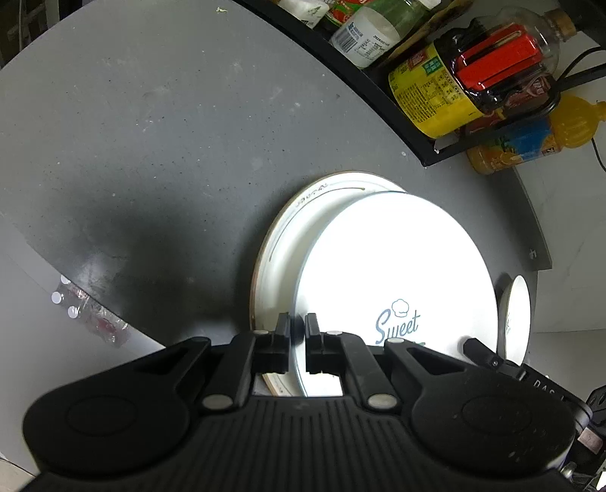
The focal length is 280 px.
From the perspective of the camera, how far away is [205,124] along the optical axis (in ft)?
0.595

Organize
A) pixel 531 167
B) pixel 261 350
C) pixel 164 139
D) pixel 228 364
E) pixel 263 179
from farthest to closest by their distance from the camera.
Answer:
pixel 531 167
pixel 263 179
pixel 164 139
pixel 261 350
pixel 228 364

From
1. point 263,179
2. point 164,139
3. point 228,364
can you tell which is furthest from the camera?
point 263,179

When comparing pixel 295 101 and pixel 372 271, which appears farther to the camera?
pixel 295 101

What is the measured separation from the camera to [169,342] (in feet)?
0.503

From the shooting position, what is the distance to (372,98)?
262 millimetres

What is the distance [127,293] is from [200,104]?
143mm

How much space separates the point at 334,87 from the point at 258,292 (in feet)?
0.735

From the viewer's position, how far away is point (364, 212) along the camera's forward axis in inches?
7.00

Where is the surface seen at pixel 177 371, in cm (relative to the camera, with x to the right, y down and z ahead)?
(-3.5, 3.4, 6.9)

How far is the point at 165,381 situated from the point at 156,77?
210 millimetres

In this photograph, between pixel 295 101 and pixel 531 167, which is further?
pixel 531 167

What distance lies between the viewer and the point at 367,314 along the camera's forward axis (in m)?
0.194

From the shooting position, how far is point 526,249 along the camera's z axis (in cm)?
51.9

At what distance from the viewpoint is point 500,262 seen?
1.341ft

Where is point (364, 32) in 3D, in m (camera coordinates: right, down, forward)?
(0.062, -0.215, 0.208)

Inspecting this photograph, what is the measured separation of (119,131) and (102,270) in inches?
3.67

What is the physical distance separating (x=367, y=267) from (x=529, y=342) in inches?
25.53

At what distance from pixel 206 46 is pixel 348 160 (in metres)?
0.169

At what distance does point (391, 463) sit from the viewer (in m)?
0.039

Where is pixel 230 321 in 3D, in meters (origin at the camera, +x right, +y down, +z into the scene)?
(-0.046, 0.045, 0.175)

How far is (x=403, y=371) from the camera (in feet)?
0.247

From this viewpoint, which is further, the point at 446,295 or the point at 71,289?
the point at 446,295
